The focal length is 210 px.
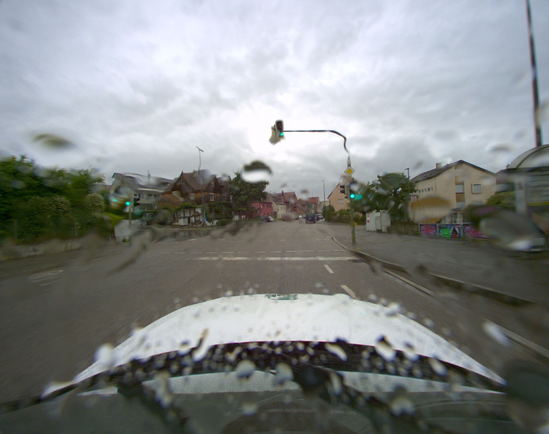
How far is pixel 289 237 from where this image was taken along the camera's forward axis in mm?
15166

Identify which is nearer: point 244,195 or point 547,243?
point 547,243

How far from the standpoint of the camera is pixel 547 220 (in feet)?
17.5

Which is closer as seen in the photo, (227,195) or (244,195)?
(244,195)

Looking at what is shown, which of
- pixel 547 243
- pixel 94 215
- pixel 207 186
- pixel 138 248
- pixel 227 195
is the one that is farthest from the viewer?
pixel 227 195

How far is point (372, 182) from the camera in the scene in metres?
33.3

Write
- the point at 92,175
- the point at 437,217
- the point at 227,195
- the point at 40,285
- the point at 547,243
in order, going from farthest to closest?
the point at 227,195
the point at 437,217
the point at 92,175
the point at 547,243
the point at 40,285

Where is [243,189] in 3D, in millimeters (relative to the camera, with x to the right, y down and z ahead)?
(-6462, -4810, 38243)

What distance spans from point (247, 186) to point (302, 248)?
2971cm

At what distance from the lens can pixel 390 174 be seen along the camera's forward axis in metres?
32.6

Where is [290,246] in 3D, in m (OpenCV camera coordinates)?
(0.62, 1.52, 10.31)

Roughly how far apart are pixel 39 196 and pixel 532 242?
1906 cm

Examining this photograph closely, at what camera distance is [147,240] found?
47.7 ft

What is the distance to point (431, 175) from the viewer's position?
117 ft

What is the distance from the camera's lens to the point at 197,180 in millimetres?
37598

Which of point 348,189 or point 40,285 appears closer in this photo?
point 40,285

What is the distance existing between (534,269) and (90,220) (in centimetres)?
1849

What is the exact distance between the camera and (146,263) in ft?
23.0

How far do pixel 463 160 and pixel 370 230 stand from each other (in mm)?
28537

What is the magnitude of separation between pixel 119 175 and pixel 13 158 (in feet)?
134

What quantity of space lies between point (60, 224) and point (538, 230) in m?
18.6

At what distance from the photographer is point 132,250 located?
32.5 feet

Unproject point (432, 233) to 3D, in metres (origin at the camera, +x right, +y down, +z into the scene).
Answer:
(8.39, 0.94, 11.16)
